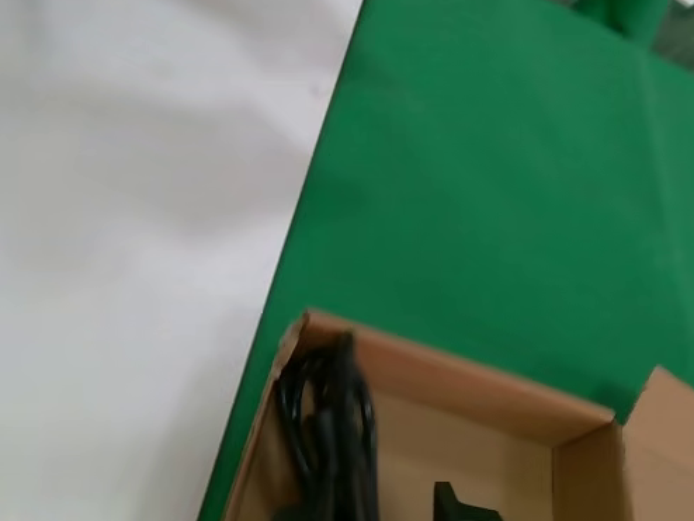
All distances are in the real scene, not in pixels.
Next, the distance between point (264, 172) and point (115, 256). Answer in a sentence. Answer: That's roughly 10.7 cm.
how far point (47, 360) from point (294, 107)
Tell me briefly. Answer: Somewhere around 22.8 cm.
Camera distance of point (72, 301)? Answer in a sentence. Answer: The camera is 26.3 cm from point (72, 301).
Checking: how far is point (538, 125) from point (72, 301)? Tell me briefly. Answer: Close to 38.6 cm.
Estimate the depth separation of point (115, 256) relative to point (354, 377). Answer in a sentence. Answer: That's about 3.7 cm.
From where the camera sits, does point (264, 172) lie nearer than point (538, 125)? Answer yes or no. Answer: Yes.
